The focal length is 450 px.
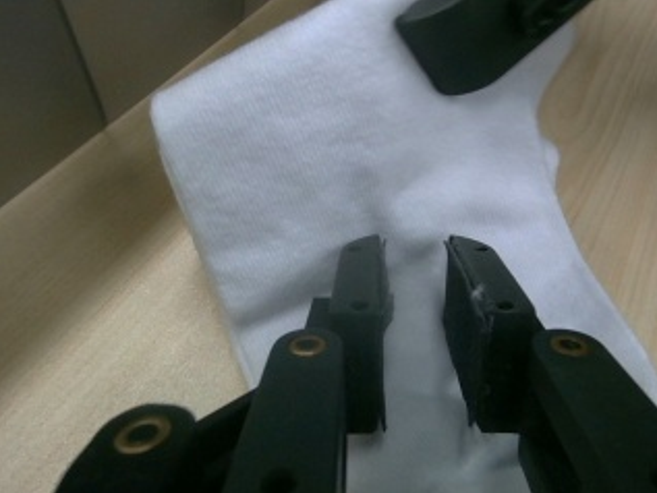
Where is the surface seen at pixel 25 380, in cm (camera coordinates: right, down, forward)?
(-6.2, 2.8, 9.8)

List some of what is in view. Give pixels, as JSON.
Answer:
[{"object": "white sock", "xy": [367, 154]}]

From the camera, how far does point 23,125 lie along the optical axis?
102mm

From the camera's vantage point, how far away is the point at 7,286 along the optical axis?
106 mm

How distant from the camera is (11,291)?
0.105 m

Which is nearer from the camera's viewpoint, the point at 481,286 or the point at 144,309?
the point at 481,286

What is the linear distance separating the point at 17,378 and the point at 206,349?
37mm

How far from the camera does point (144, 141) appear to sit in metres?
0.127

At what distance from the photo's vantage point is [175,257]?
11.5 cm

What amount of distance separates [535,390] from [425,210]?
54 millimetres

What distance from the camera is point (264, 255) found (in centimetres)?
9.4

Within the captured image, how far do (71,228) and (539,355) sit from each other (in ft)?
0.352

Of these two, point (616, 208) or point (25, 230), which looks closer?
point (25, 230)

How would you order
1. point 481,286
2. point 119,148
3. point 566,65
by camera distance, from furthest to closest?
point 566,65 > point 119,148 > point 481,286

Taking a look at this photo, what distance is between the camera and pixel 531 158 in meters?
0.132

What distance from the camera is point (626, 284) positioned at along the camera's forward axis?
0.133 metres

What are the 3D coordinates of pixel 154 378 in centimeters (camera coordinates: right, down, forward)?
(-3.8, 2.9, 10.2)
